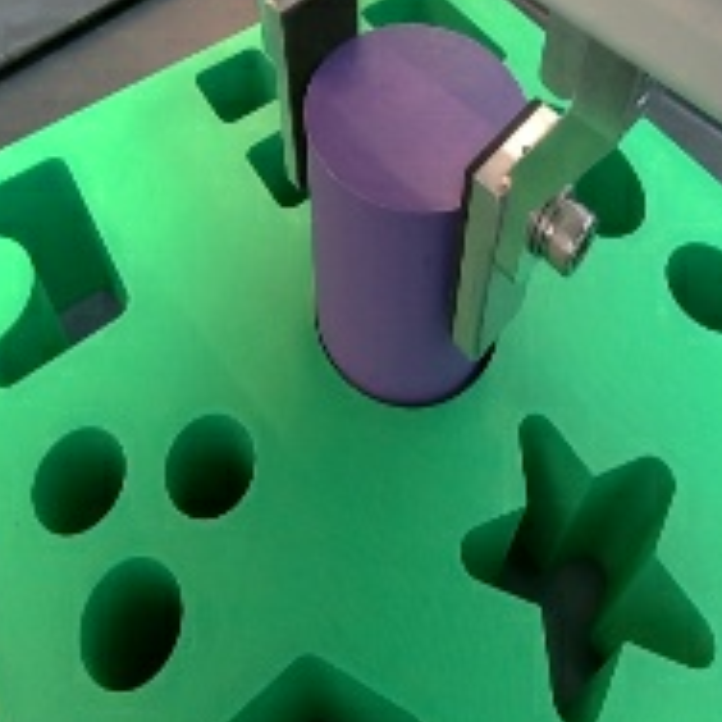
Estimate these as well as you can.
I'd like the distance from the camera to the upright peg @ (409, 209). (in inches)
4.7in
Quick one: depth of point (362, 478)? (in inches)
5.8in
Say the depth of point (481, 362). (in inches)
6.5in
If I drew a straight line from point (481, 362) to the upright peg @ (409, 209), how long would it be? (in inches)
2.2in
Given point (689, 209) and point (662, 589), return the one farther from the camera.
point (689, 209)
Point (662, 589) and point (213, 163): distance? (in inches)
6.3in
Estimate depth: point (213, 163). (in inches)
7.7in
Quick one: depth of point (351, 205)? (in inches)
4.8in
